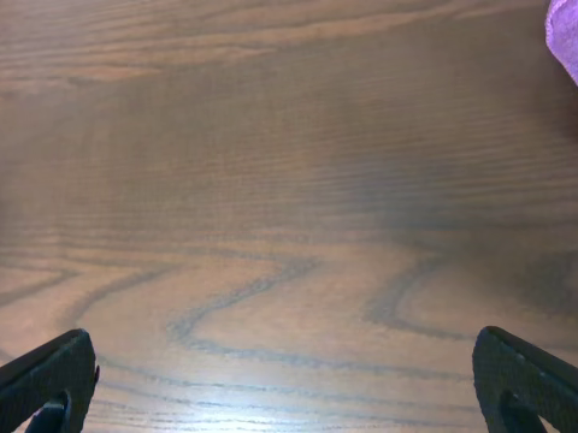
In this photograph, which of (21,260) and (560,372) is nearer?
(560,372)

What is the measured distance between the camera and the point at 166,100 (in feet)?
1.094

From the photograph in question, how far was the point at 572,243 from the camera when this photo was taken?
23.4 centimetres

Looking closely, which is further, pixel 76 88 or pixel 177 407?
pixel 76 88

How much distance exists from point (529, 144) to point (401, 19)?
135mm

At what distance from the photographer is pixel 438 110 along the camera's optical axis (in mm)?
276

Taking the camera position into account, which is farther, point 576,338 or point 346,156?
point 346,156

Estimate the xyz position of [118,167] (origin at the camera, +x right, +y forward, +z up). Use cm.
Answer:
(-14.4, 32.5, 4.1)

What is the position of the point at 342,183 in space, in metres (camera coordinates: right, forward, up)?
(0.038, 0.277, 0.023)

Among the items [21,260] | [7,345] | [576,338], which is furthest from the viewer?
[21,260]

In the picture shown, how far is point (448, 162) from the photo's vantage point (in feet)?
0.866

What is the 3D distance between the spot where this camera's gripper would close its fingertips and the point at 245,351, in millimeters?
176

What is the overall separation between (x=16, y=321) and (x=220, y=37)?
0.957ft

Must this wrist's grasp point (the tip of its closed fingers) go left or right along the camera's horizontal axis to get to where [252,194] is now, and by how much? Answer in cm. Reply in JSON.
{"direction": "left", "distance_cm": 2.5}

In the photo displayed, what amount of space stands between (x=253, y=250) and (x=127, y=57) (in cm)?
22.9

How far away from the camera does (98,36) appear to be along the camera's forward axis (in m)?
0.375

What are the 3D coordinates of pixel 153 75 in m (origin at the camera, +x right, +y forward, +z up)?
(-0.121, 0.345, 0.127)

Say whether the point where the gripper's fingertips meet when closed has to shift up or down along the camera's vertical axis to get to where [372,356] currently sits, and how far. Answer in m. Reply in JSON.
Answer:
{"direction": "down", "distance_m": 0.052}

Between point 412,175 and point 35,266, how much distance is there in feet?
1.005

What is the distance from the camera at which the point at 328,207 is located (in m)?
0.274

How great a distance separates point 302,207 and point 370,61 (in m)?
0.125

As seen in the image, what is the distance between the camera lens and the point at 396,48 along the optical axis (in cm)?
29.7

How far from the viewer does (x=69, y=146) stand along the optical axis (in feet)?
1.131

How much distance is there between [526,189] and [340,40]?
0.577 ft

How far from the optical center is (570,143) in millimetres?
250

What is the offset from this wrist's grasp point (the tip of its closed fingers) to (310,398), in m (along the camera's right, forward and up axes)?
(0.016, 0.148, -0.079)

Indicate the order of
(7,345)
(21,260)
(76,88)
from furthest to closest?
(76,88)
(21,260)
(7,345)
